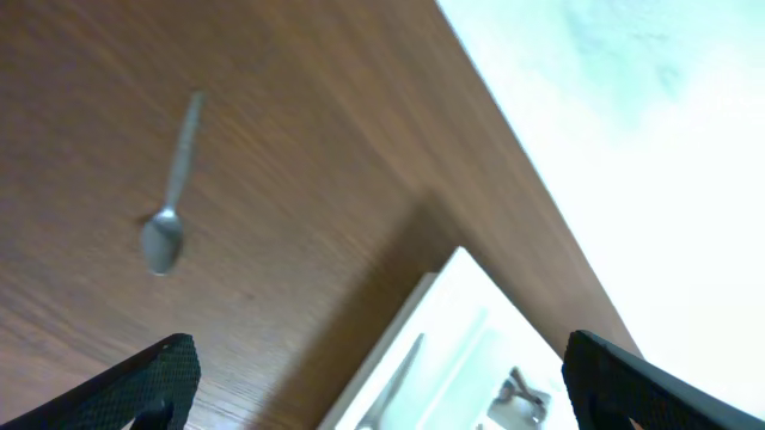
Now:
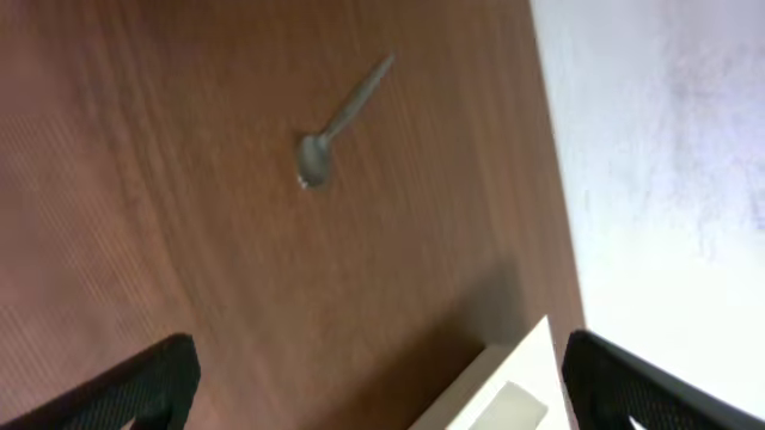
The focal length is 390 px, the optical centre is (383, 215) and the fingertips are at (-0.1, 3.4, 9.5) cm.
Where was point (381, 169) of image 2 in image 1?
[241, 197]
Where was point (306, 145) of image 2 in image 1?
[146, 233]
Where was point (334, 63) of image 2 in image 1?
[137, 138]
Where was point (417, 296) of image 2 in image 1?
[331, 274]
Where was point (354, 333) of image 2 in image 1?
[279, 328]
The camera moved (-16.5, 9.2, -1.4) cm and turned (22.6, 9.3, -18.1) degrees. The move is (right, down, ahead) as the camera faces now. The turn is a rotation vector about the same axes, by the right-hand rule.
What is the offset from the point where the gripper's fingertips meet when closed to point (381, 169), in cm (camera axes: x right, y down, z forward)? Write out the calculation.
Match in image 1: (241, 197)
Lens distortion: small
With the camera's turn undone = (241, 197) rotated by (-22.6, -9.3, 18.1) degrees = (146, 298)
Parallax in x = 146 - 381 = -235 px
Pixels from centre = 146 - 383 = -237 px
Depth = (focal length * move right - pixels from centre * move ahead) / parallax = (390 * (-16.5) - (-237) * (-1.4)) / (-235) = (-6435 - 331.8) / (-235) = -6766.8 / (-235) = 28.8 cm
Right of the camera = (x - centre x) * depth / focal length = (381 - 383) * 28.8 / 390 = -0.1 cm
Down from the camera = (y - centre y) * depth / focal length = (169 - 215) * 28.8 / 390 = -3.4 cm
From the fingertips = (right, down, depth) - fingertips = (-0.1, -3.4, 28.8) - (-0.1, 3.4, 9.5) = (0.0, -6.8, 19.3) cm
Would closing now pinch that exact spot? no
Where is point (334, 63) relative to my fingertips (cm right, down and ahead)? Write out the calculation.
Match in image 1: (137, 138)
Lens distortion: small
With the camera's turn undone = (137, 138) rotated by (-22.6, -9.3, 18.1) degrees = (67, 202)
Parallax in x = 67 - 334 = -267 px
Pixels from centre = 67 - 383 = -316 px
Depth = (focal length * move right - pixels from centre * move ahead) / parallax = (390 * (-16.5) - (-316) * (-1.4)) / (-267) = (-6435 - 442.4) / (-267) = -6877.4 / (-267) = 25.8 cm
Right of the camera = (x - centre x) * depth / focal length = (334 - 383) * 25.8 / 390 = -3.2 cm
Down from the camera = (y - centre y) * depth / focal length = (63 - 215) * 25.8 / 390 = -10.1 cm
From the fingertips = (right, down, depth) - fingertips = (-3.2, -10.1, 25.8) - (-0.1, 3.4, 9.5) = (-3.1, -13.5, 16.3) cm
Would closing now pinch that exact spot? no
